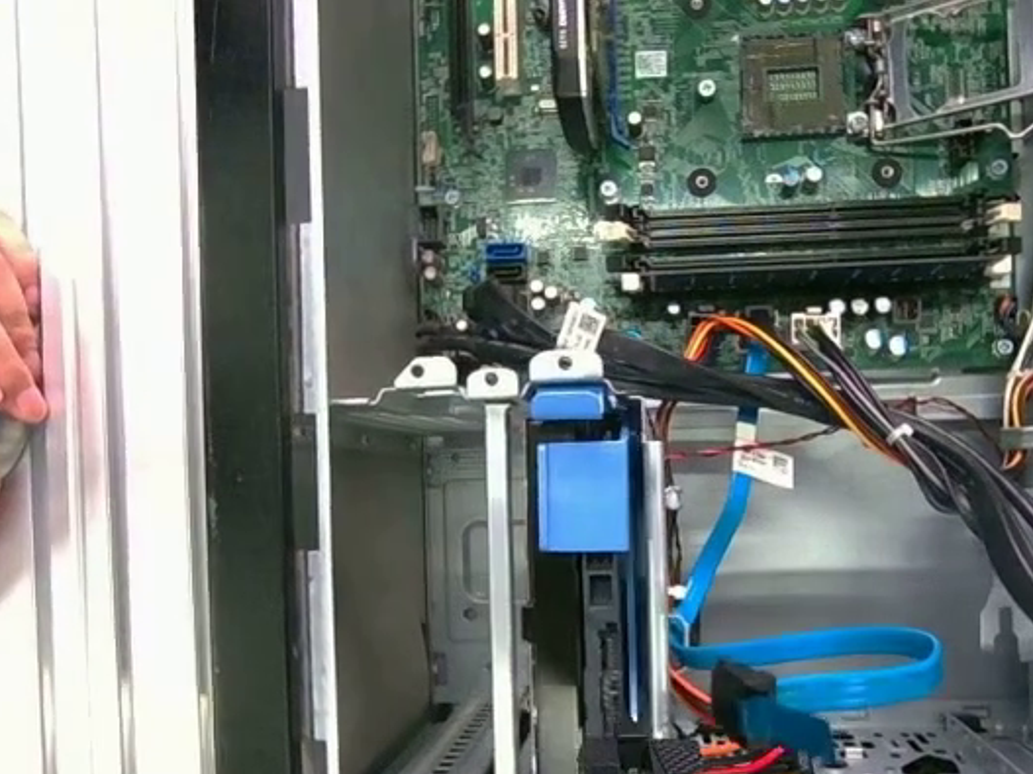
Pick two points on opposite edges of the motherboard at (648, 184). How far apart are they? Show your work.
True span: about 24.5 cm
Opposite edges: (420, 184), (1014, 184)
Apparent span = 1014 - 420 = 594 px
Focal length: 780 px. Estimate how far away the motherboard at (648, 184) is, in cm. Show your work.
Distance = focal length * true span / apparent span = 780 * 24.5 / 594 = 32.2 cm
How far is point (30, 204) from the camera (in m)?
0.371
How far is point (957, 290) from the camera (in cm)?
31.3
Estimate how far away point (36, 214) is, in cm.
37.0
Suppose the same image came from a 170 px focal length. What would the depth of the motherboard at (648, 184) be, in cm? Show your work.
Distance = focal length * true span / apparent span = 170 * 24.5 / 594 = 7.0 cm
